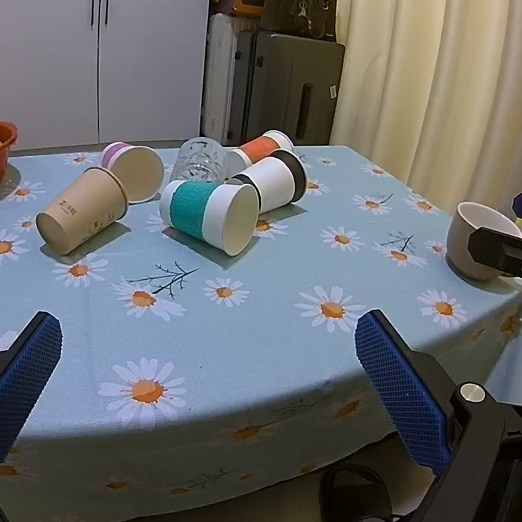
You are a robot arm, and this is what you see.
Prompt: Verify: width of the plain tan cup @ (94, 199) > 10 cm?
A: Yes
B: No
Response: B

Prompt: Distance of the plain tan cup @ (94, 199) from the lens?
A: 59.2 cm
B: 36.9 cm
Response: B

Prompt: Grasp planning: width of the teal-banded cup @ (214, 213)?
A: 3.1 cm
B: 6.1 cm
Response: B

